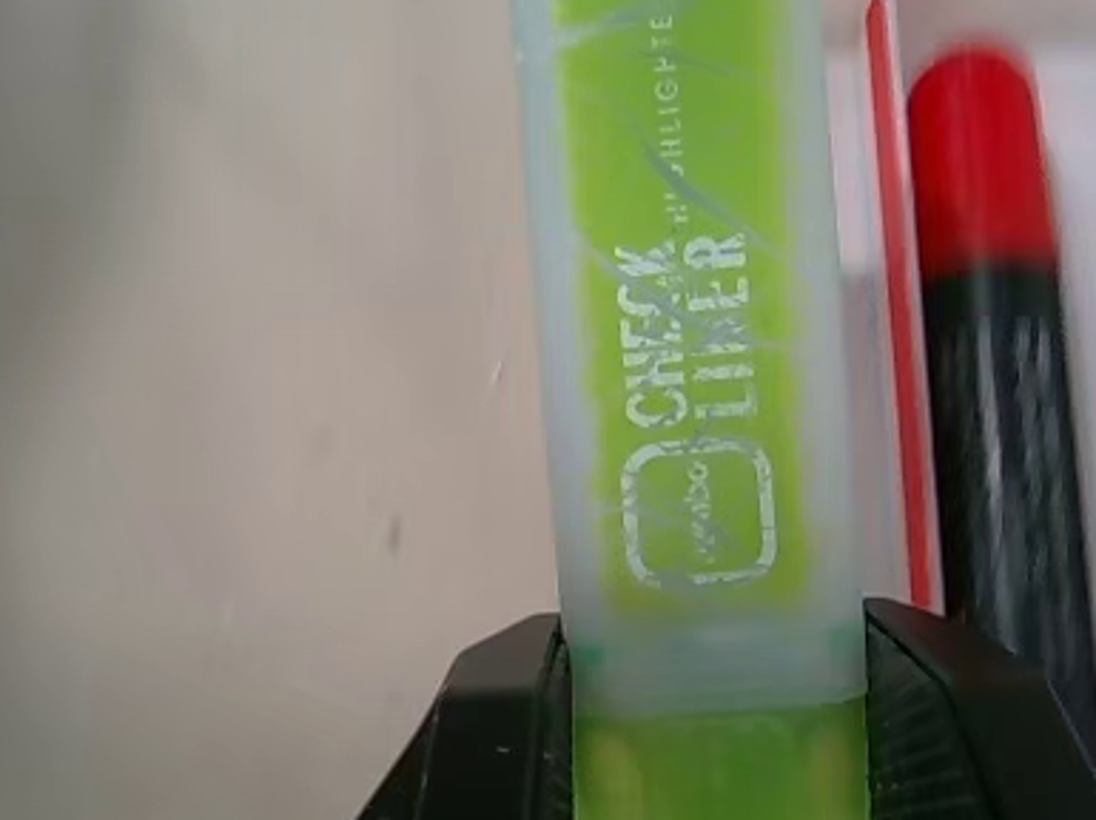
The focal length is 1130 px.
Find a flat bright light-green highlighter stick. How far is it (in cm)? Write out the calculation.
Pixel: (678, 317)
Opposite edges: (552, 489), (850, 466)
Apparent size = √((850 − 552)² + (489 − 466)²) = 299 px
Physical size ≈ 2.3 cm
Depth = focal length × physical size / apparent size = 1130 × 2.3 / 299 = 8.7 cm
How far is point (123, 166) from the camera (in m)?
0.151
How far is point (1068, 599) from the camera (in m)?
0.130
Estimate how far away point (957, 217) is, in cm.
13.8
